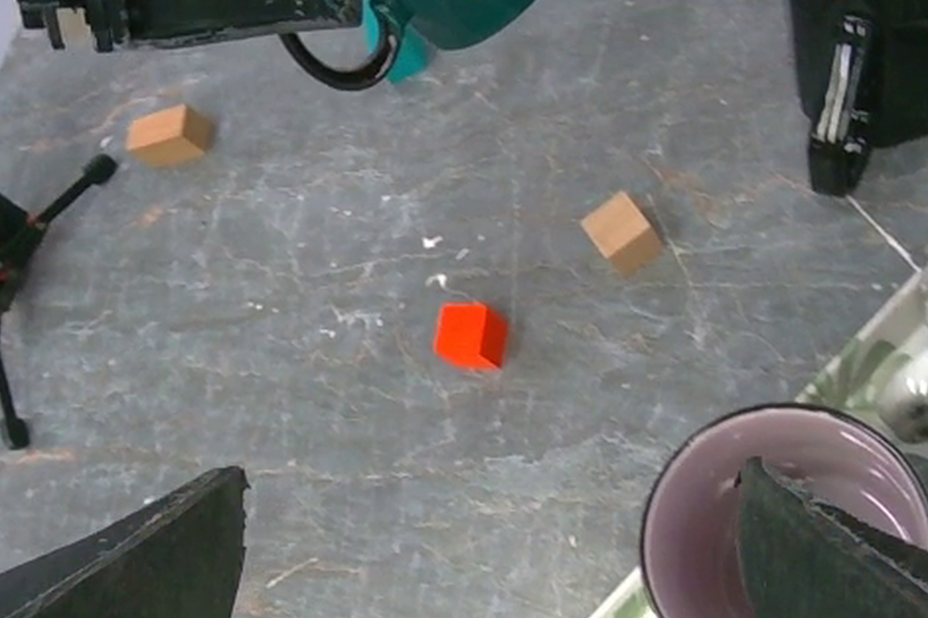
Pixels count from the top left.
Gripper needs to line up with the handle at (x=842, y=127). Right or left?
[A] right
[B] left
Answer:
A
If the handle at (x=842, y=127) marks the destination, how far should the purple mug at (x=812, y=443) travel left/right, up/down and forward/back as the camera sees it?
[A] right 32 mm, down 118 mm, forward 54 mm
[B] right 32 mm, up 118 mm, forward 54 mm
[C] left 32 mm, up 118 mm, forward 54 mm
[D] left 32 mm, down 118 mm, forward 54 mm
Answer:
B
